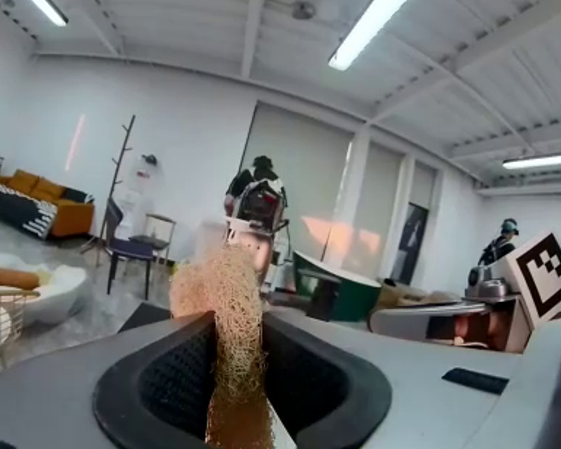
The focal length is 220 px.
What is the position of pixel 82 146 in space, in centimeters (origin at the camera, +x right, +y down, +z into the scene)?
(-270.9, -106.5, 217.7)

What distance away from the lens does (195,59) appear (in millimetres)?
2366

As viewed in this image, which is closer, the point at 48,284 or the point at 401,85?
the point at 48,284

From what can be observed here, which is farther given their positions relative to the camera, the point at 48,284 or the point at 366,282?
the point at 366,282

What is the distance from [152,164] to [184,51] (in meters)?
1.65

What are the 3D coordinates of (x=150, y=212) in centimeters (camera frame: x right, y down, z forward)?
(-167.0, -14.2, 254.1)

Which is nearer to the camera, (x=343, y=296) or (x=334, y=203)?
(x=343, y=296)

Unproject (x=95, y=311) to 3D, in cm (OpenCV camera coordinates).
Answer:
(-130.4, 67.6, 121.5)

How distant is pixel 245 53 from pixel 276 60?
47.3 cm

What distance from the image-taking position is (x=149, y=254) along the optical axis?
1.75m

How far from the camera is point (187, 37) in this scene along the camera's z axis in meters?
2.00

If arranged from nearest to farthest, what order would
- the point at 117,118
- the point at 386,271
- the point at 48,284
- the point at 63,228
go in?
the point at 48,284 < the point at 63,228 < the point at 117,118 < the point at 386,271

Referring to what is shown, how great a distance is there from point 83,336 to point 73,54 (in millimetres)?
3885

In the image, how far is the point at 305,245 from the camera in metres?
3.29

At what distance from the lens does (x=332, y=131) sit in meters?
3.28

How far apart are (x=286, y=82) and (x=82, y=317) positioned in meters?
3.37

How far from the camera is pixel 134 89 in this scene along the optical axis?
2320 millimetres

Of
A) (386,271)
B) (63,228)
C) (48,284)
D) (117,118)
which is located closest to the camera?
(48,284)

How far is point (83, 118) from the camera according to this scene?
7.008 feet

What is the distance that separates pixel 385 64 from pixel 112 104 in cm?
352.6

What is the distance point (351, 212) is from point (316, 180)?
705 millimetres

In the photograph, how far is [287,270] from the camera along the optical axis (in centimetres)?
302.3

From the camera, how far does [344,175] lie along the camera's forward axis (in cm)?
338.0
